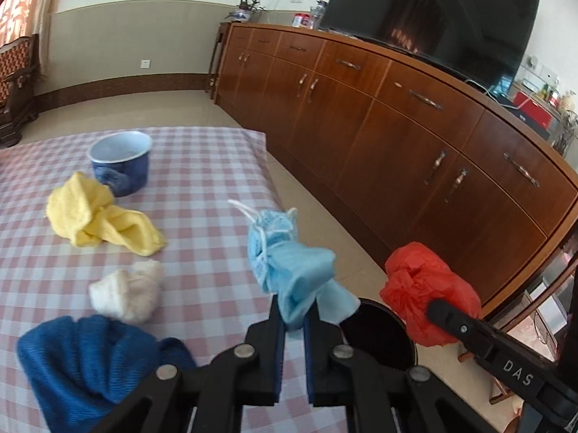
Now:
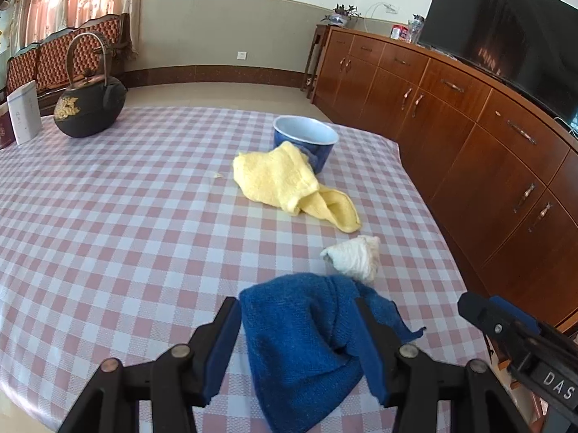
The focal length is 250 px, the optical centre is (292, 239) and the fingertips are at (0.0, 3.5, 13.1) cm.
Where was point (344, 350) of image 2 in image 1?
[102, 396]
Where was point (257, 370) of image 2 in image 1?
[45, 409]
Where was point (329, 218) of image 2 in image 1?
[124, 244]
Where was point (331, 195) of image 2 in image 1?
[125, 218]
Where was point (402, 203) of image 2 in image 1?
[236, 203]
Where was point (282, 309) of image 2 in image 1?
[35, 356]
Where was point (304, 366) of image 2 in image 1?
[76, 409]
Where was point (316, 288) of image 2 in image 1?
[59, 334]
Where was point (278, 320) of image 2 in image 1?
[38, 366]
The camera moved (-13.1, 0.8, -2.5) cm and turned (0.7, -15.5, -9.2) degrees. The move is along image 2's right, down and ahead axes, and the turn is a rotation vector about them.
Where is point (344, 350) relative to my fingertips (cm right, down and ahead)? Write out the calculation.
In image 1: (102, 396)
Lens distortion: too large to triangulate
Depth ≈ 14.9 cm
Right of the camera ≈ 3.4 cm
Down from the camera ≈ 7.3 cm
Offset = (right, down, depth) - fingertips = (3.4, 7.3, 14.9) - (0.0, 3.5, 13.1) = (3.4, 3.8, 1.8) cm
Would closing now pinch that exact spot? no
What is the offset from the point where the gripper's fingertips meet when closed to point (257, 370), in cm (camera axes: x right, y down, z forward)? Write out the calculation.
In image 1: (45, 409)
Lens distortion: too large to triangulate
Depth ≈ 13.2 cm
Right of the camera ≈ -2.0 cm
Down from the camera ≈ 7.7 cm
Offset = (right, down, depth) - fingertips = (-2.0, 7.7, 13.2) - (0.0, 3.5, 13.1) = (-2.0, 4.2, 0.1) cm
Would closing now pinch that exact spot? no
